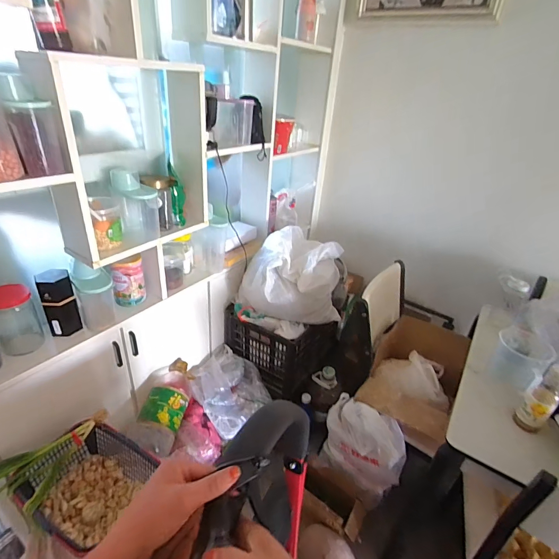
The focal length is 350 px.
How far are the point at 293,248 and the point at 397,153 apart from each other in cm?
67.9

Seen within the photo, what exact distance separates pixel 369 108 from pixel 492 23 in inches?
22.31

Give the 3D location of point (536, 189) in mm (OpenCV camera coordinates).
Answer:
(798, -281, 1071)

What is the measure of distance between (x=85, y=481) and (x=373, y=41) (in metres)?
1.881

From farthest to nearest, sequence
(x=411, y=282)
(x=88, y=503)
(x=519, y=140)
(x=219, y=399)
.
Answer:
(x=411, y=282), (x=219, y=399), (x=519, y=140), (x=88, y=503)

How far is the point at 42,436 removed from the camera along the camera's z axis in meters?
0.978

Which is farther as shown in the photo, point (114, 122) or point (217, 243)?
point (217, 243)

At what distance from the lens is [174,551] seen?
318 millimetres

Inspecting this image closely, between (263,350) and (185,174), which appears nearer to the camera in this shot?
(185,174)

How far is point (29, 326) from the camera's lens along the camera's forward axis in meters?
0.927

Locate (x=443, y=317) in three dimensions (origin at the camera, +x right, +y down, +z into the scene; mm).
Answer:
(749, 173, 1575)

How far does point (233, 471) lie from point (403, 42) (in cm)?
164.4

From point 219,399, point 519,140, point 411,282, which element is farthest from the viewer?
point 411,282

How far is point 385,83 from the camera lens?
1519 mm

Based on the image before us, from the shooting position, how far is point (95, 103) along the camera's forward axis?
3.210 feet

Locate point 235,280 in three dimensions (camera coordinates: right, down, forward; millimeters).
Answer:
(-187, 6, 1457)

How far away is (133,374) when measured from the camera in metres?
1.184

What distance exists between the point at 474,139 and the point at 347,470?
1.262 m

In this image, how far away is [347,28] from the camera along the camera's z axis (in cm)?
142.6

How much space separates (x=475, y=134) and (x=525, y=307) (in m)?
0.634

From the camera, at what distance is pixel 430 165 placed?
139.7 centimetres

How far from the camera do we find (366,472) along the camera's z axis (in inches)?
45.95

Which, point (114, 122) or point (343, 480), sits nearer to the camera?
point (114, 122)
